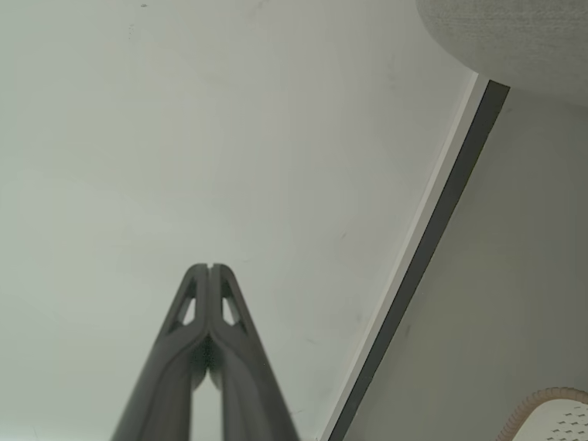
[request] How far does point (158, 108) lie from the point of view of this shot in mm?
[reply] ~572 mm
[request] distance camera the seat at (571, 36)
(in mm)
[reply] ~256 mm
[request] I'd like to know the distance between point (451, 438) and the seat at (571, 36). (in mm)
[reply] ~682 mm
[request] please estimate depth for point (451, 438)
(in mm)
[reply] ~706 mm
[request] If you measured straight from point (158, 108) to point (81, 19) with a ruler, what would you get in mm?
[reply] ~156 mm
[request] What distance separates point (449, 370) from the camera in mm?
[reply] ~738 mm
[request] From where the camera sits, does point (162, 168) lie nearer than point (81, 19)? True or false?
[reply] False
